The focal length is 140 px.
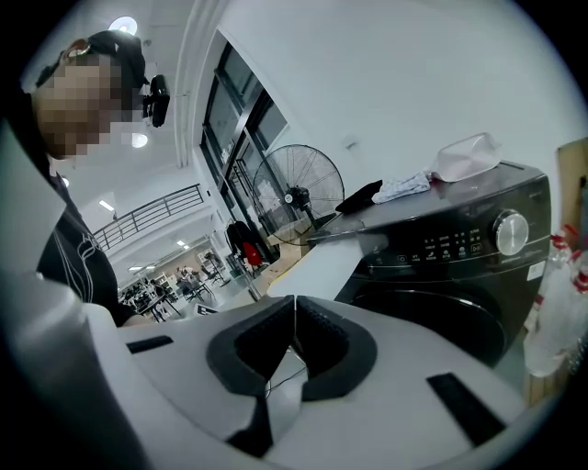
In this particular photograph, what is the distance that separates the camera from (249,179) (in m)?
2.69

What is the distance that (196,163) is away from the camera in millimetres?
4084

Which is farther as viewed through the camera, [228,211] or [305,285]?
[228,211]

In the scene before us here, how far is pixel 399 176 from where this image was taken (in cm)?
77.2

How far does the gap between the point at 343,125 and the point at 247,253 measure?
3084mm

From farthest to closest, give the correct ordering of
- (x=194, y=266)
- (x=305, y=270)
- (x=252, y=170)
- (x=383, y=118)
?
(x=194, y=266), (x=252, y=170), (x=383, y=118), (x=305, y=270)

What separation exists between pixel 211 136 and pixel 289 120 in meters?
3.65

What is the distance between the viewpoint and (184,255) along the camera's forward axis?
4773 mm

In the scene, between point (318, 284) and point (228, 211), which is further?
point (228, 211)

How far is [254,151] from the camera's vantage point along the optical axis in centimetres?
222.7

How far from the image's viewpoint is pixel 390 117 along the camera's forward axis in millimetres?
621

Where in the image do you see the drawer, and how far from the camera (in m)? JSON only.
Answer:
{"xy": [322, 261], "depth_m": 0.359}

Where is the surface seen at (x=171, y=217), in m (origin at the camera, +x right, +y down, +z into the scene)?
(-4.528, -0.520, 4.067)

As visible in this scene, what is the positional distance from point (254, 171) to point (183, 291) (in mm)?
5266

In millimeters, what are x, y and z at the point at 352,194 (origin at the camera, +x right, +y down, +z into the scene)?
(471, -308, 1078)

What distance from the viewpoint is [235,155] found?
257.8cm

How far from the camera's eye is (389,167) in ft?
2.60

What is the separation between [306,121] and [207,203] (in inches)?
201.97
